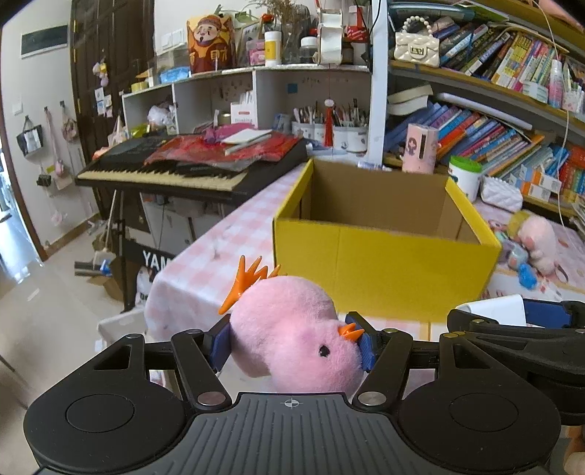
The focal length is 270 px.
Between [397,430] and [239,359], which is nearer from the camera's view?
[397,430]

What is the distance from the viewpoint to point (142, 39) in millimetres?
1109

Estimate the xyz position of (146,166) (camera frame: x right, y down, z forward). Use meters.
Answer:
(-0.491, -0.245, 0.809)

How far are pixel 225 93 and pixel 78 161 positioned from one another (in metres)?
1.718

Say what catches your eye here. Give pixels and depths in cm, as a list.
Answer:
- pink plush chick (288, 329): 11.0 cm

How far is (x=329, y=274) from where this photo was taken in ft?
0.927

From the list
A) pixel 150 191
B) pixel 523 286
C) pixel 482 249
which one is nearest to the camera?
pixel 482 249

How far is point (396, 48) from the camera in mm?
560

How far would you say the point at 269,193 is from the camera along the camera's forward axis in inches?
24.00

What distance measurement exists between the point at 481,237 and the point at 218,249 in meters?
0.376

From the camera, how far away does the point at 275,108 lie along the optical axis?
37.70 inches

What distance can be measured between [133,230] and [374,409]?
2.260m

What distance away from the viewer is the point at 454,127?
0.661 m

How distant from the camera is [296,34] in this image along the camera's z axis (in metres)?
0.740

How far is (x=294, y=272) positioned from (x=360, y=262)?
7.1 centimetres

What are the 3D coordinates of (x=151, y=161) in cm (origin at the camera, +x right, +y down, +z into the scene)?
(-46.8, -25.9, 80.3)

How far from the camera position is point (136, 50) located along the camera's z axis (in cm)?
115.9

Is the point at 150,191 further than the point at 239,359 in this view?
Yes
